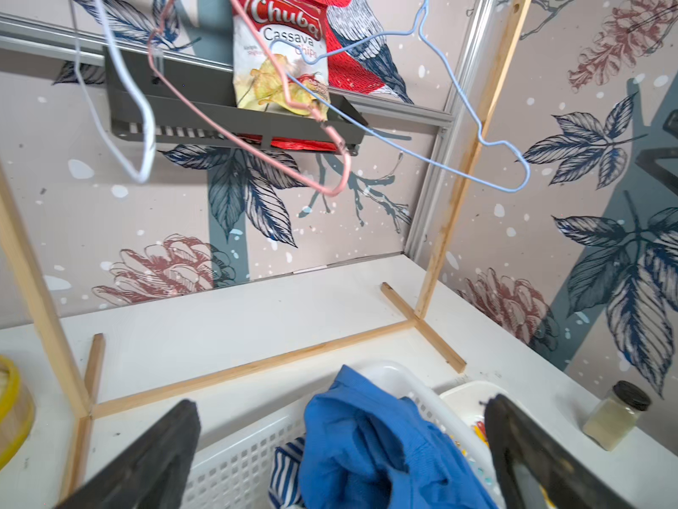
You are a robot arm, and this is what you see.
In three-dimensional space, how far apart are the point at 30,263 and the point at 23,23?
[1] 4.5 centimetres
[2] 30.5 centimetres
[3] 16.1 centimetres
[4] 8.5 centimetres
[2]
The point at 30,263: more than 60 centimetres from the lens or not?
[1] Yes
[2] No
[2]
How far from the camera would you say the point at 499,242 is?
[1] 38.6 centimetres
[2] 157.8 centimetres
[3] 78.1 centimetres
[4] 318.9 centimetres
[3]
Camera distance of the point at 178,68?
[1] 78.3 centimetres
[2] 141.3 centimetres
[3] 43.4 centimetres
[3]
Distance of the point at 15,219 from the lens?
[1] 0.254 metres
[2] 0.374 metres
[1]
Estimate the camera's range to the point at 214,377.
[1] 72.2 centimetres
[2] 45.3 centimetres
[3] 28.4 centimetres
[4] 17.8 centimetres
[2]
